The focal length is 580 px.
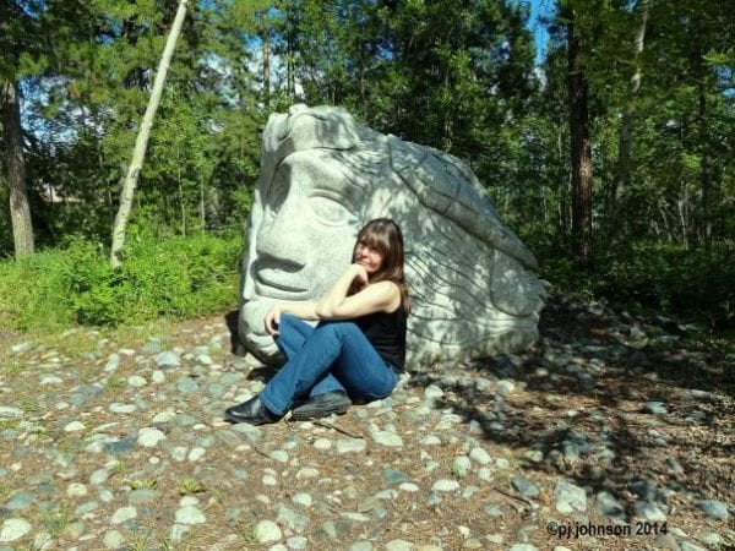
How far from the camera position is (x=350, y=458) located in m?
3.49

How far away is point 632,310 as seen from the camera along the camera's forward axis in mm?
6930

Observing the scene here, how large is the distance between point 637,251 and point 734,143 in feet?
17.7

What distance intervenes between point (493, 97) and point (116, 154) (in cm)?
906

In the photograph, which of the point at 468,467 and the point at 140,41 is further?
the point at 140,41

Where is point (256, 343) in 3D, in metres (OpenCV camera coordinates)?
(-0.93, 0.57, 4.89)

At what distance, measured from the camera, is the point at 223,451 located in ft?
11.5

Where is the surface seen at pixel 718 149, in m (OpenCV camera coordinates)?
(2.98, -1.06, 4.91)

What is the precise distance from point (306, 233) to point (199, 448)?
6.40 feet

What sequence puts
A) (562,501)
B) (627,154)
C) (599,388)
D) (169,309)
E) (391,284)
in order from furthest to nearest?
(627,154) > (169,309) > (599,388) > (391,284) > (562,501)

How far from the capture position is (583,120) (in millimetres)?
8234

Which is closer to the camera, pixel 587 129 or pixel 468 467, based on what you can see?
pixel 468 467

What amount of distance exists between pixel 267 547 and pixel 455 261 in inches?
122

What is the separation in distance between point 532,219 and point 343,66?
11362 mm

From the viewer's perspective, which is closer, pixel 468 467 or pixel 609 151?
pixel 468 467

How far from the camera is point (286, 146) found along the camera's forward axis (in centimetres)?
496

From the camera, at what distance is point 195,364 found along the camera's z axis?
4992 millimetres

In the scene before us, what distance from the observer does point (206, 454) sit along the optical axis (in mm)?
3445

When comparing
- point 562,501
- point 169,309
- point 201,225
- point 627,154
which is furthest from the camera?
point 201,225

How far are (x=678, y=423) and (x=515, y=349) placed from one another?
170 cm

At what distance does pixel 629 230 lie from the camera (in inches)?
787

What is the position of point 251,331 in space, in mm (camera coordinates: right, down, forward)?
(-971, 467, 4859)

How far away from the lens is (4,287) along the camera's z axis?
802 cm
